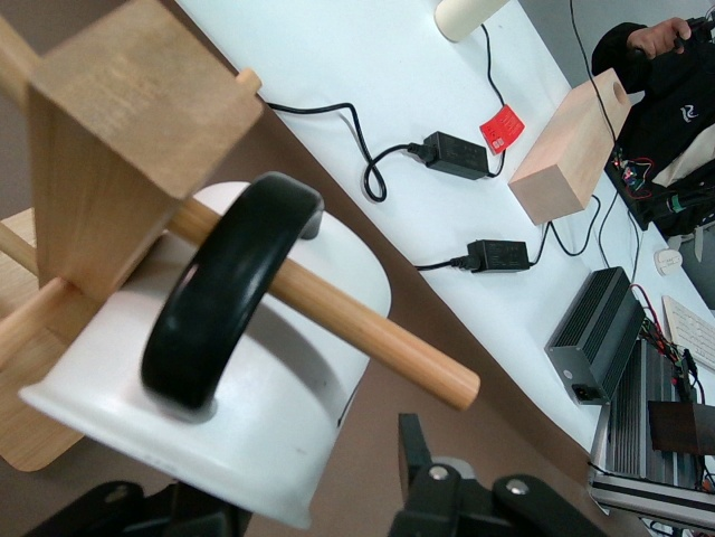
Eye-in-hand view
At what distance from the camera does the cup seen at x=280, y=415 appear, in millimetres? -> 115
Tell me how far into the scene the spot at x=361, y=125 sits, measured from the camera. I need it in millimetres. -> 563
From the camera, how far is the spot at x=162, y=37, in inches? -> 2.8
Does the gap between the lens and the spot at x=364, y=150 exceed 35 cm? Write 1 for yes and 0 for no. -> 1
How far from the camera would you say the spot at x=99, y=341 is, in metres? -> 0.109
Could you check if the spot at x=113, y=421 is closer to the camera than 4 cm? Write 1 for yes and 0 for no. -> 0
